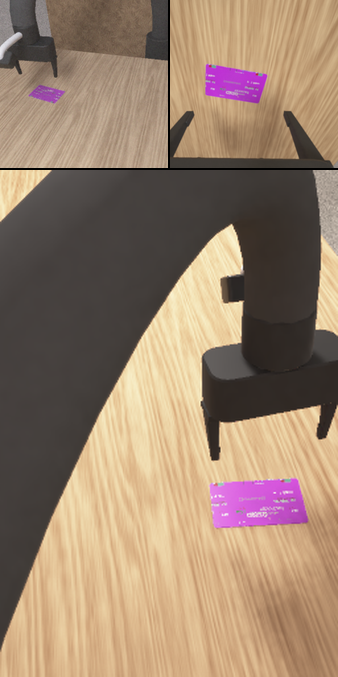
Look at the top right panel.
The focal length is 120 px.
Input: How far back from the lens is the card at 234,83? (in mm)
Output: 179 mm.
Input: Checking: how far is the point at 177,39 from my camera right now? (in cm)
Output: 14.3 cm.
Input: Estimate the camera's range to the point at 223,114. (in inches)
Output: 8.4 in.
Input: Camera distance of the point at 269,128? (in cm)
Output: 23.5 cm.
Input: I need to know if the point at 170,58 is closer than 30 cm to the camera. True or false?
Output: True.
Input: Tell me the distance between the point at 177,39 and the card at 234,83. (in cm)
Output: 9.2 cm.
